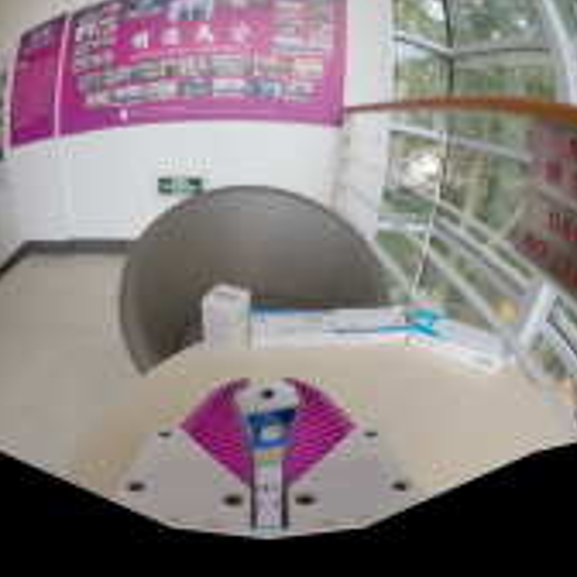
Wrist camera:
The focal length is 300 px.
viewer distance to pixel (431,132) (centimeters)	201
sensor-to-pixel (132,255) distance (centimeters)	80
pixel (431,303) compared to pixel (73,128), nearer	pixel (73,128)
